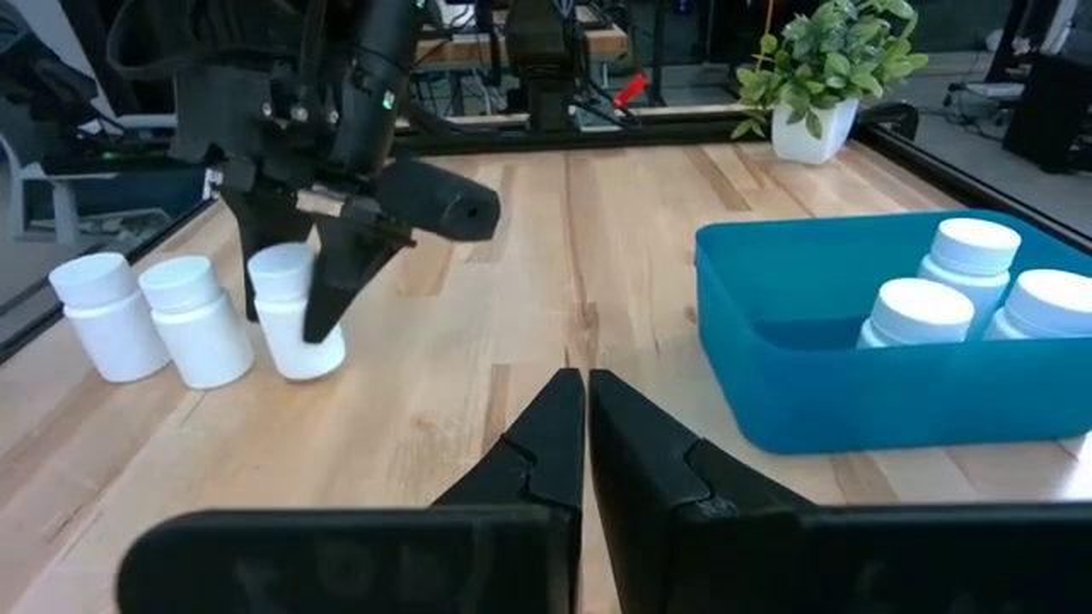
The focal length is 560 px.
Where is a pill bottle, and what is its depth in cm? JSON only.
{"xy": [282, 265], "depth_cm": 29.6}
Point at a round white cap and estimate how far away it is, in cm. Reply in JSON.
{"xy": [92, 280], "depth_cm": 30.3}
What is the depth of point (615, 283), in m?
0.411
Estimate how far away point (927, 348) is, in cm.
22.5
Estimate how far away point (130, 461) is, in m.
0.282
